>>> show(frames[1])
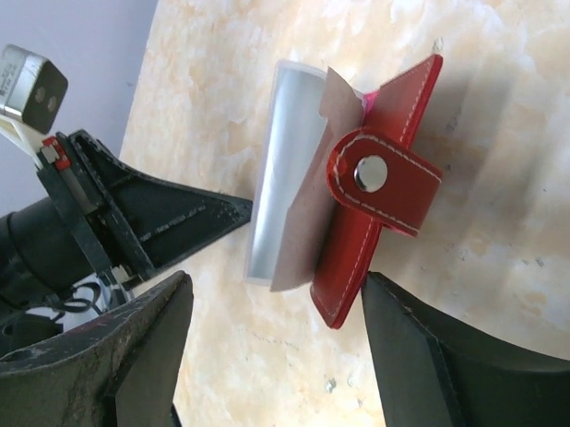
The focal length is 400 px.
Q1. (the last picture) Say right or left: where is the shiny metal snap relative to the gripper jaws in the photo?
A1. right

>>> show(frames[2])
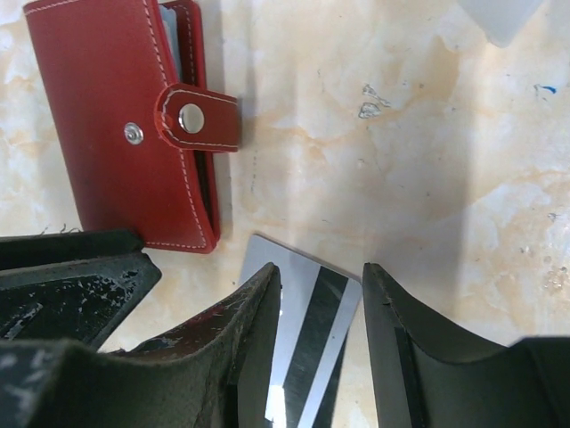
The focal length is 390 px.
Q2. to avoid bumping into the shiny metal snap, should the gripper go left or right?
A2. right

